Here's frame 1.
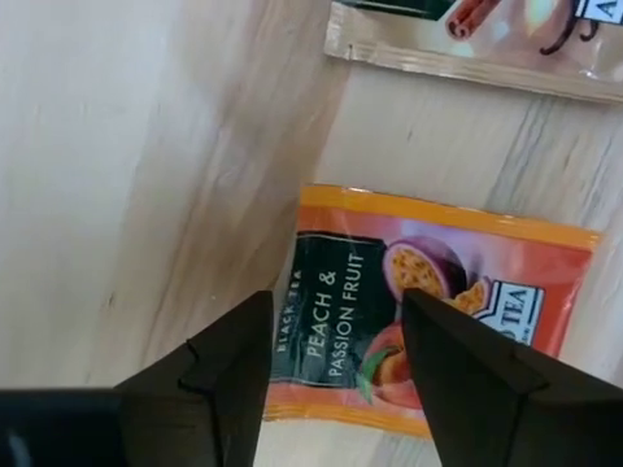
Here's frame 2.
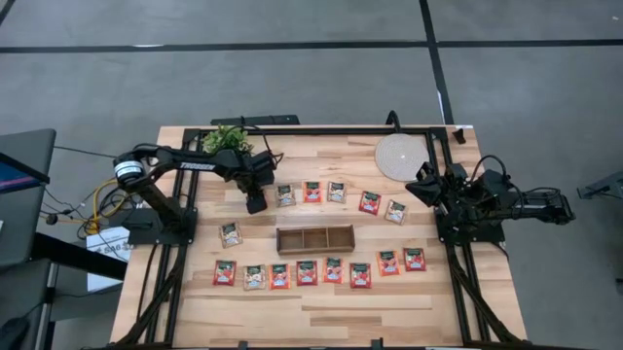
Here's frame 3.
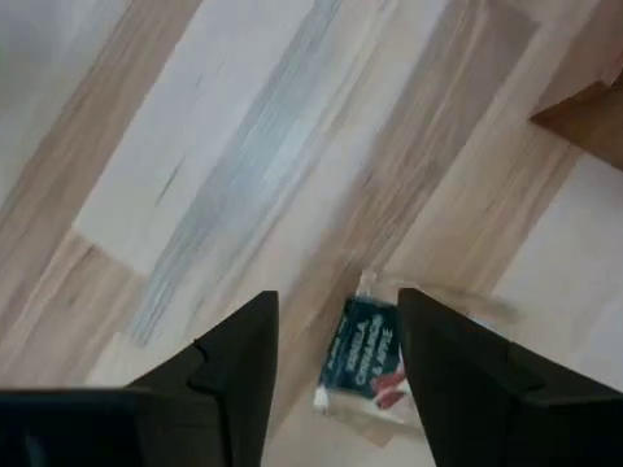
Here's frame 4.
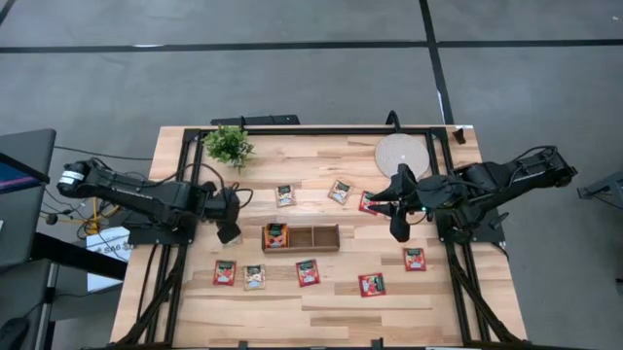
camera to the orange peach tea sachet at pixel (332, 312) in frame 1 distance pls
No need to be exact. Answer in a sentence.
The camera is 4 inches from the orange peach tea sachet at pixel (332, 312) in frame 1.

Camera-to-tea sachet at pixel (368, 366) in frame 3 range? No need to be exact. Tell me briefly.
7 inches.

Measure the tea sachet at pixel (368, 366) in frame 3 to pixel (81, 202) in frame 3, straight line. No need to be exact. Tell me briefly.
Roughly 6 inches.

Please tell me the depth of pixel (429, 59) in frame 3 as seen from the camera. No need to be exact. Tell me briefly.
About 7 inches from the camera.

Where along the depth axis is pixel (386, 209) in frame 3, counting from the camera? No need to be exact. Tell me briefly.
Estimated at 7 inches.

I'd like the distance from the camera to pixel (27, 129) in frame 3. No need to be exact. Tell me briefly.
Close to 7 inches.

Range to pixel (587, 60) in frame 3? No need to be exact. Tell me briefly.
About 7 inches from the camera.

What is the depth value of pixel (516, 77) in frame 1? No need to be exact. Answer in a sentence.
The camera is 4 inches from pixel (516, 77) in frame 1.

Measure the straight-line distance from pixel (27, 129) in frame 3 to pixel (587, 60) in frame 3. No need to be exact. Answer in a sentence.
They're about 10 inches apart.

